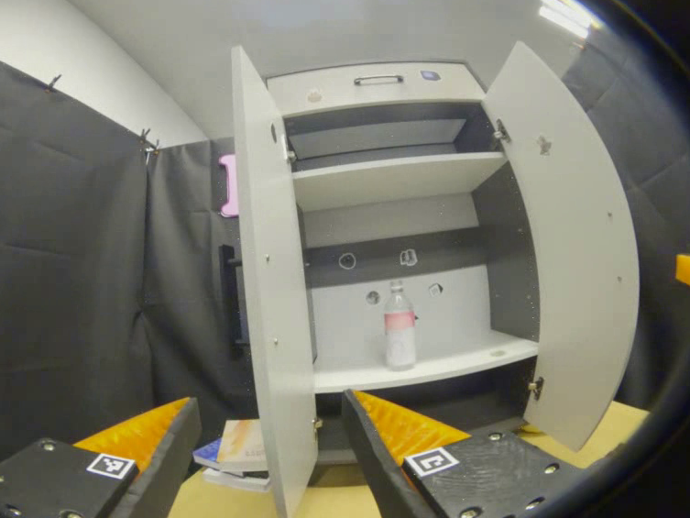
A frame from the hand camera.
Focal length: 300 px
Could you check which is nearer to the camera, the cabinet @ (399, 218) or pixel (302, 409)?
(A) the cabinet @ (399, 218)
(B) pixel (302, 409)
(B) pixel (302, 409)
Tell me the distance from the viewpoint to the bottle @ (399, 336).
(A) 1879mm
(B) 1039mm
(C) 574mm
(C) 574mm
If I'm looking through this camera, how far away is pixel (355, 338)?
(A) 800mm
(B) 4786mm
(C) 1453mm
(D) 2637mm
(A) 800mm
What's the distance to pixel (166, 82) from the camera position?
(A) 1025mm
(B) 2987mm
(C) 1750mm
(C) 1750mm
